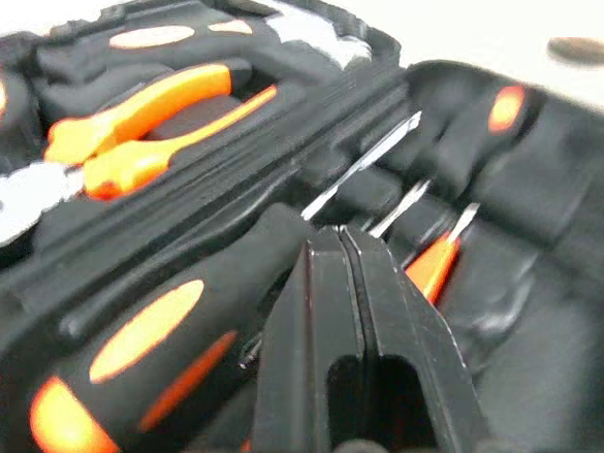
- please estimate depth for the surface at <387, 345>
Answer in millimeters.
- 56mm
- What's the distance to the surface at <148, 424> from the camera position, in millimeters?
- 72mm
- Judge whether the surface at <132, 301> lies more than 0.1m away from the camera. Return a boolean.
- false
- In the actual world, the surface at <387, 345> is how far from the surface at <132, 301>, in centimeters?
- 5cm
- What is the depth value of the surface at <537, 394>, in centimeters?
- 11cm
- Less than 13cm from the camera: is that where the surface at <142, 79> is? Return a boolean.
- false
